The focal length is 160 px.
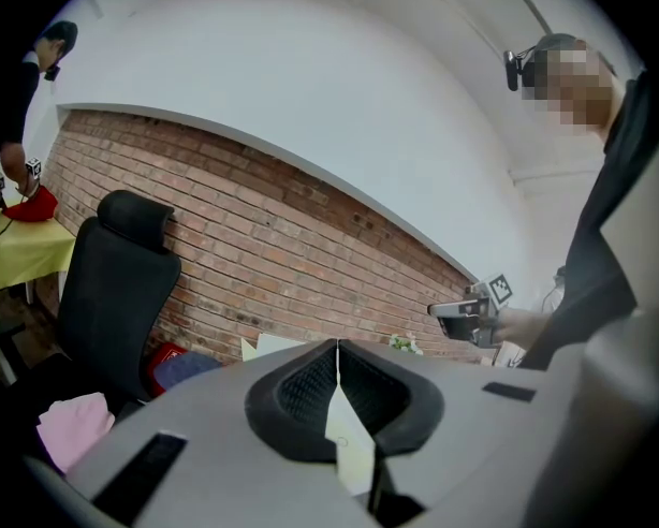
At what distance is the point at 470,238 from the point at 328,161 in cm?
97.8

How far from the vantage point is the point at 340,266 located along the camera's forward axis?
2.412 feet

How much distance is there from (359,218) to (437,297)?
2.617 ft

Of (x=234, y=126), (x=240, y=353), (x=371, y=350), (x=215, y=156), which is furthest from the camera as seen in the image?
(x=240, y=353)

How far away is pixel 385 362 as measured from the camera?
75 mm

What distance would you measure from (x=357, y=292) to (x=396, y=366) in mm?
725

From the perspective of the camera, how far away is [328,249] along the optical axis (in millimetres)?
709

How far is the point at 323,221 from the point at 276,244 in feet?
0.725

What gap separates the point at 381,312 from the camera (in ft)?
2.766

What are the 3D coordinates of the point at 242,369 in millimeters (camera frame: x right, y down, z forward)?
(-41, 49, 63)

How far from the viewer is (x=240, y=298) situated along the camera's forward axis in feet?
2.021

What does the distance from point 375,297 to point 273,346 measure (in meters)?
0.537

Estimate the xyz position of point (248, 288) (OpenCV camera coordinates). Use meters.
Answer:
(-0.331, 0.099, 0.621)

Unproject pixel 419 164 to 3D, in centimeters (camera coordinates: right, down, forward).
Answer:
(41.9, -46.7, 63.1)

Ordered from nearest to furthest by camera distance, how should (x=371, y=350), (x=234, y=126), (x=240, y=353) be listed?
(x=371, y=350), (x=234, y=126), (x=240, y=353)

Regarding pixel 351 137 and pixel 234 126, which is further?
pixel 351 137

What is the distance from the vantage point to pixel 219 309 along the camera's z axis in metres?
0.591

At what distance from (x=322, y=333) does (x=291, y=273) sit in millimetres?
330

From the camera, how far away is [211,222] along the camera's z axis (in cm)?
54.7

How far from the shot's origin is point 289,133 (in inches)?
18.12

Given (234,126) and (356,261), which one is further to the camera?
(356,261)

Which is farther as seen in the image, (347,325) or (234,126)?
(347,325)

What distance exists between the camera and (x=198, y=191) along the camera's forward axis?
0.512 metres
